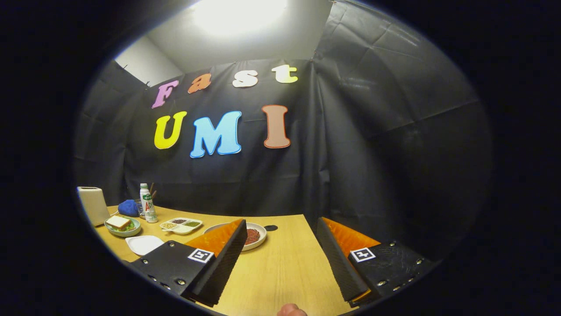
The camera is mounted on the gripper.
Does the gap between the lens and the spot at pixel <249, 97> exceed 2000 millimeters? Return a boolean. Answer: False
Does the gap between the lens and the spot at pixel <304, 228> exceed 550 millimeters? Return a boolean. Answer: False
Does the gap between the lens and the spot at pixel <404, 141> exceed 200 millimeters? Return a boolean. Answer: True
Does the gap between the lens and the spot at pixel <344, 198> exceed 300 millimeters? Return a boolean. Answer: True
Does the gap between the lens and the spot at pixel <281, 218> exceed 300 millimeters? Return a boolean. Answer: True
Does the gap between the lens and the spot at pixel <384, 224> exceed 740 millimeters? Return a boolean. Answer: False
